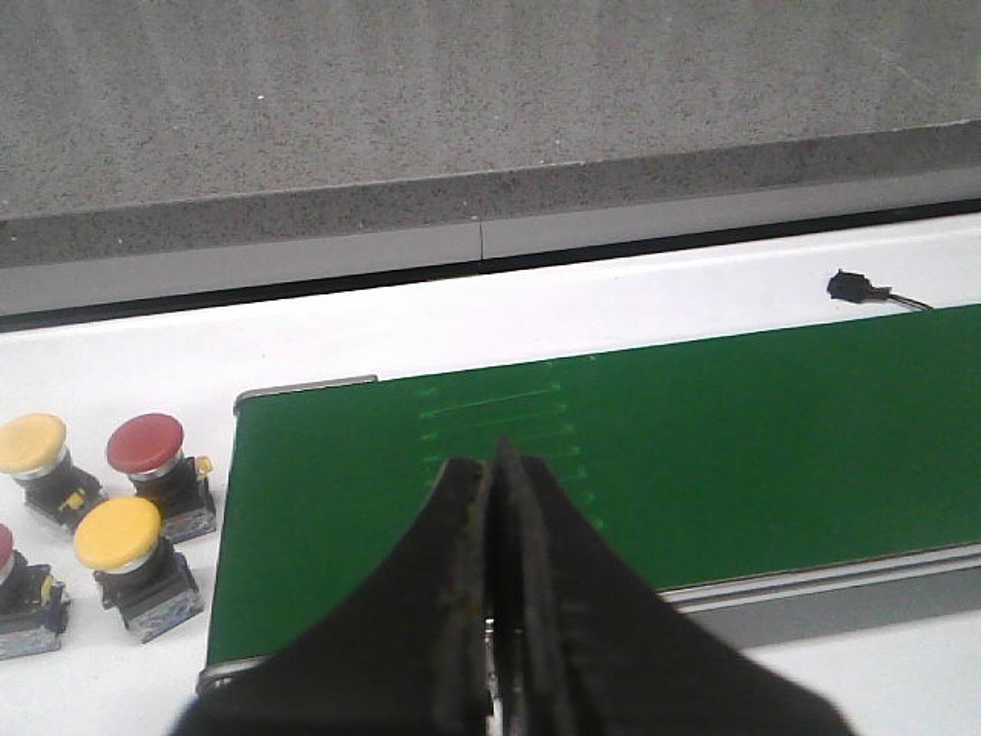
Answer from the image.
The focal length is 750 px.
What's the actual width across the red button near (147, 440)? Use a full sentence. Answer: To fit around the red button near (147, 440), the fingers should spread 37 millimeters.
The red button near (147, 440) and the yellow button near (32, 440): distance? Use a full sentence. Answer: As the crow flies, the red button near (147, 440) to the yellow button near (32, 440) is 60 millimeters.
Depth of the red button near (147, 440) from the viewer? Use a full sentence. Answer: From the lens, the red button near (147, 440) is about 394 millimeters away.
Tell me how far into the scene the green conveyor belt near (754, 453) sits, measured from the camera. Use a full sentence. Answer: From the lens, the green conveyor belt near (754, 453) is about 381 millimeters away.
